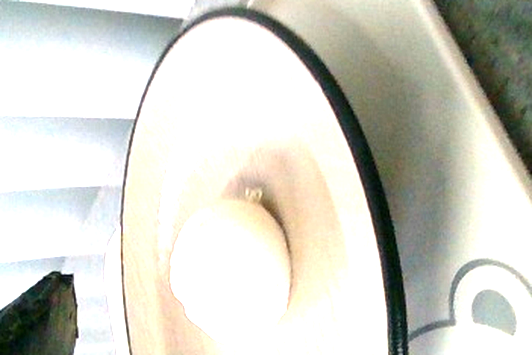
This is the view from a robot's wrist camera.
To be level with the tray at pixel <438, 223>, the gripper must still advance eight centimetres.
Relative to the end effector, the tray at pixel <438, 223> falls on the right.
